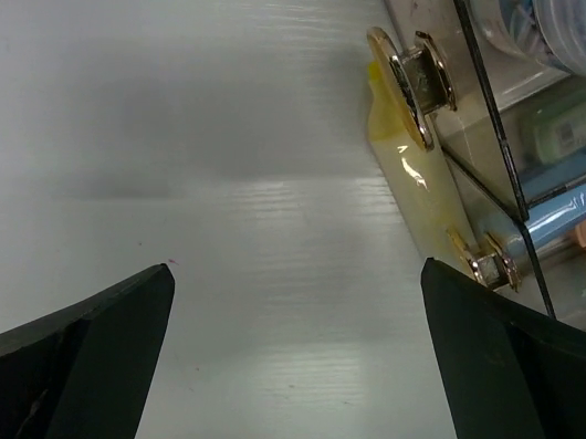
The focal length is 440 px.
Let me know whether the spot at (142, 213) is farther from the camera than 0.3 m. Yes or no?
no
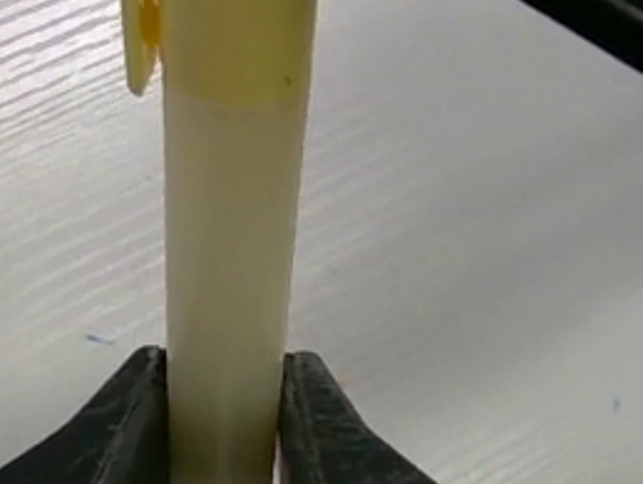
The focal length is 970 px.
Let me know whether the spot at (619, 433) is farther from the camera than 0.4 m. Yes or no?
no
